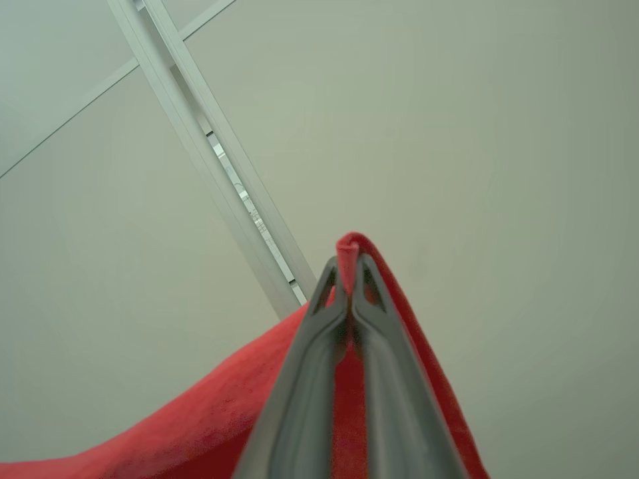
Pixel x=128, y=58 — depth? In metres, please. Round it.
0.54 m
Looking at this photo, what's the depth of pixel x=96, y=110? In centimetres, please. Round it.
58 cm
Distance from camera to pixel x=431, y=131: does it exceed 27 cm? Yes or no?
yes
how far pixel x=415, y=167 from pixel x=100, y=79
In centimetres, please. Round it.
54 cm
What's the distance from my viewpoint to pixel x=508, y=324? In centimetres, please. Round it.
47 cm
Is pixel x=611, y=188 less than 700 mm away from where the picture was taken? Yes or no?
yes
